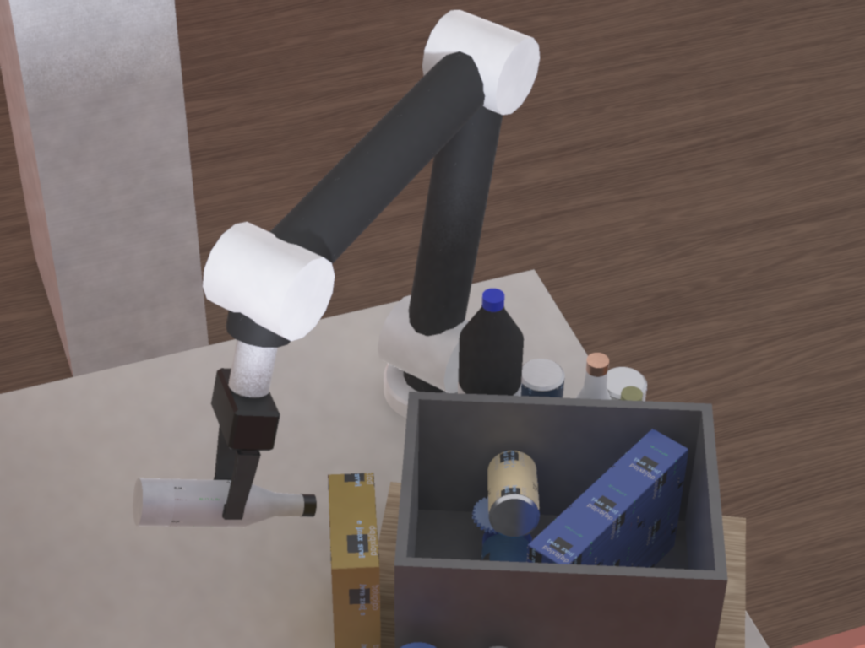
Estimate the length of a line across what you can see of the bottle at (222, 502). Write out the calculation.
True size ≈ 23.6 cm
Edge pixels: (132, 501), (316, 505)
Apparent size = sqrt((316 - 132)^2 + (505 - 501)^2) = 184 px
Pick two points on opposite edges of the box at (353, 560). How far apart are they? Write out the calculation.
True size ≈ 5.7 cm
Edge pixels: (331, 561), (378, 560)
Apparent size = sqrt((378 - 331)^2 + (561 - 560)^2) = 47 px
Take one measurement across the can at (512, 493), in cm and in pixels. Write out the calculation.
True size ≈ 6.4 cm
Edge pixels: (489, 494), (537, 493)
Apparent size = sqrt((537 - 489)^2 + (494 - 493)^2) = 48 px
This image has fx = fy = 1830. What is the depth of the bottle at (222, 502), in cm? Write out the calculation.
Distance from the camera = focal length * true size / apparent size = 1830 * 23.6 / 184 = 234.7 cm
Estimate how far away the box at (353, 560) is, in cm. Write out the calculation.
Distance from the camera = focal length * true size / apparent size = 1830 * 5.7 / 47 = 221.9 cm
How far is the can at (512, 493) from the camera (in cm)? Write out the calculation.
Distance from the camera = focal length * true size / apparent size = 1830 * 6.4 / 48 = 244.0 cm
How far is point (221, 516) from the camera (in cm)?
231.5
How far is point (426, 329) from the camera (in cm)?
261.9
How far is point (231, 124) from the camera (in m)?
4.257
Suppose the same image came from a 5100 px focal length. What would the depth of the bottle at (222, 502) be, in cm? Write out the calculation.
Distance from the camera = focal length * true size / apparent size = 5100 * 23.6 / 184 = 654.1 cm
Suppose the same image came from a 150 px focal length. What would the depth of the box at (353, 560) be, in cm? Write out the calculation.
Distance from the camera = focal length * true size / apparent size = 150 * 5.7 / 47 = 18.2 cm
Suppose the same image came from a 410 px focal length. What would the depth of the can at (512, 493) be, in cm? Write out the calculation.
Distance from the camera = focal length * true size / apparent size = 410 * 6.4 / 48 = 54.7 cm
